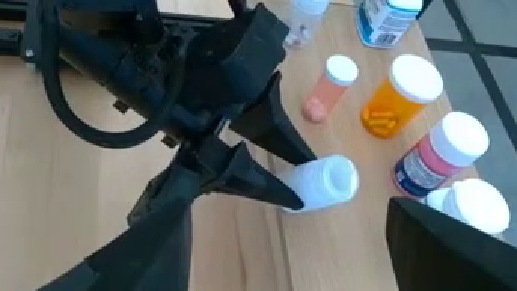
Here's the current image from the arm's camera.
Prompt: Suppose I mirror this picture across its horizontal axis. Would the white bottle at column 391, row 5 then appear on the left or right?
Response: right

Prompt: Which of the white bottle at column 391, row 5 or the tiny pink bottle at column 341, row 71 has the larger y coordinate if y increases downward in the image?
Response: the tiny pink bottle

